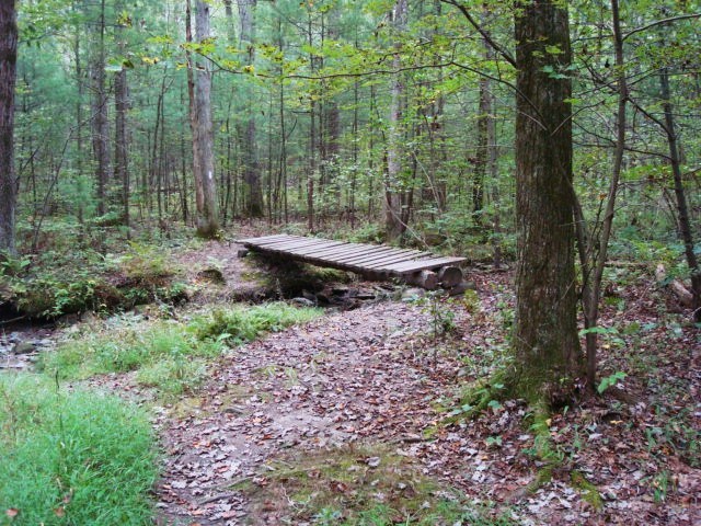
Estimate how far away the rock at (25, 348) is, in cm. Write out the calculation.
Edges: (12, 349), (35, 346)
Real size ≈ 35.7 cm
Apparent size = √((35 - 12)² + (349 - 346)²) = 23 px
Focal length ≈ 500 px
Distance = focal length × real size / apparent size = 500 × 35.7 / 23 = 776.1 cm
